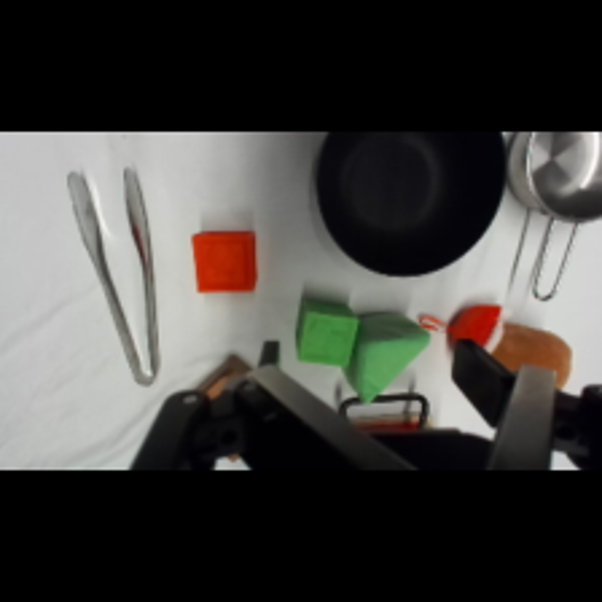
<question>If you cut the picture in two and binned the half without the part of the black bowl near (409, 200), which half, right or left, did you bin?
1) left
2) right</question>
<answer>1)</answer>
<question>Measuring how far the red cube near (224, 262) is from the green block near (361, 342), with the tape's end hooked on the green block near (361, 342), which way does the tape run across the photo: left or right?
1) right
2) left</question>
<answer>2)</answer>
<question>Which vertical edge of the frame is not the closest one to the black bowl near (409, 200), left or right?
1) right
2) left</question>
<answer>2)</answer>
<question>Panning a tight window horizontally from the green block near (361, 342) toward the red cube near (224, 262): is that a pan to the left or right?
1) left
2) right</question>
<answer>1)</answer>
